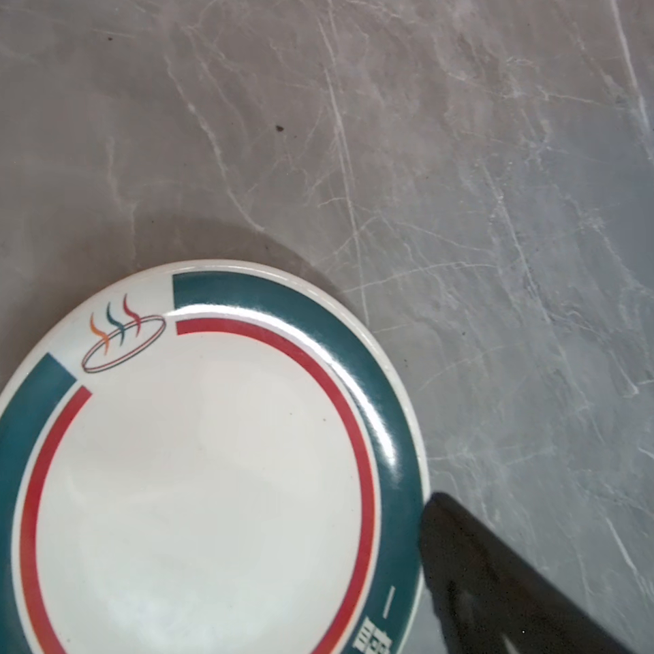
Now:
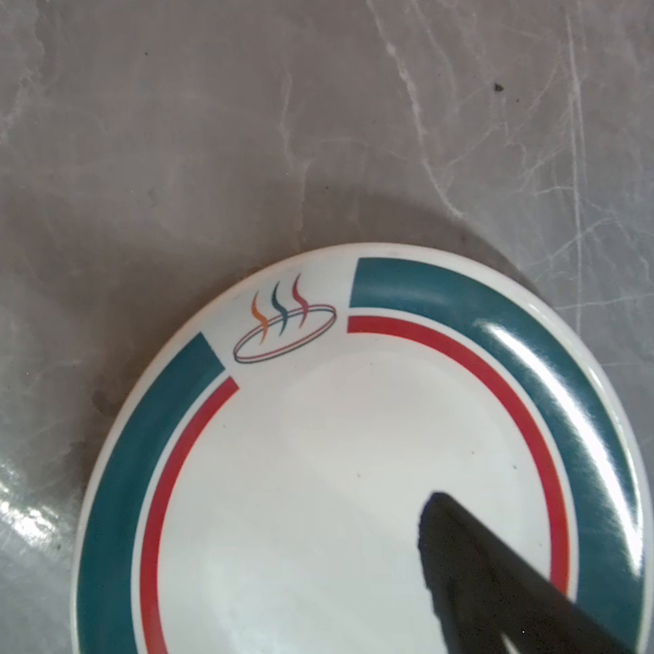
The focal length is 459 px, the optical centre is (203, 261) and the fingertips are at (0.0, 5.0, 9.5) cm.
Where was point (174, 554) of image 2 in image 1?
[50, 543]
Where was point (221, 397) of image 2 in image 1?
[77, 404]
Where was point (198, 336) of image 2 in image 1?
[46, 356]
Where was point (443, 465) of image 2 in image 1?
[268, 427]
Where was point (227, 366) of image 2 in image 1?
[78, 378]
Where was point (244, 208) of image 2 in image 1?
[85, 246]
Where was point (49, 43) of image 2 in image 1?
out of view
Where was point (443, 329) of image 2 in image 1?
[255, 321]
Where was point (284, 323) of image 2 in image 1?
[122, 335]
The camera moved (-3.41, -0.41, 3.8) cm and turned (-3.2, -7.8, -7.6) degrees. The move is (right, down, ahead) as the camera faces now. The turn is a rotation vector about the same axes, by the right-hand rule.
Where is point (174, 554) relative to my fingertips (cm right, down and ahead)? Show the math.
In image 1: (50, 543)
Lens distortion: small
Without the rotation = (50, 543) rotated by (3.2, 7.8, 7.6) degrees = (89, 482)
Disparity in x = 89 - 174 = -85 px
Pixels from centre = 89 - 203 = -114 px
Depth = (focal length * move right - pixels from centre * move ahead) / disparity = (459 * (-3.41) - (-114) * 3.8) / (-85) = (-1565.19 - (-433.2)) / (-85) = -1131.99 / (-85) = 13.3 cm
Right of the camera: about -0.8 cm
Down from the camera: about 7.9 cm
Offset = (right, down, depth) - fingertips = (-0.8, 7.9, 13.3) - (0.0, 5.0, 9.5) = (-0.8, 2.9, 3.8) cm
Would the fingertips close on that exact spot? no
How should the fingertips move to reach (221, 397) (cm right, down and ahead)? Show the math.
In image 1: (77, 404)
Lens distortion: small
Without the rotation = (77, 404) rotated by (3.2, 7.8, 7.6) degrees = (128, 360)
Disparity in x = 128 - 221 = -93 px
Pixels from centre = 128 - 203 = -75 px
Depth = (focal length * move right - pixels from centre * move ahead) / disparity = (459 * (-3.41) - (-75) * 3.8) / (-93) = (-1565.19 - (-285)) / (-93) = -1280.19 / (-93) = 13.8 cm
Right of the camera: about 0.6 cm
Down from the camera: about 3.8 cm
Offset = (right, down, depth) - fingertips = (0.6, 3.8, 13.8) - (0.0, 5.0, 9.5) = (0.6, -1.2, 4.3) cm
Would the fingertips close on that exact spot? no
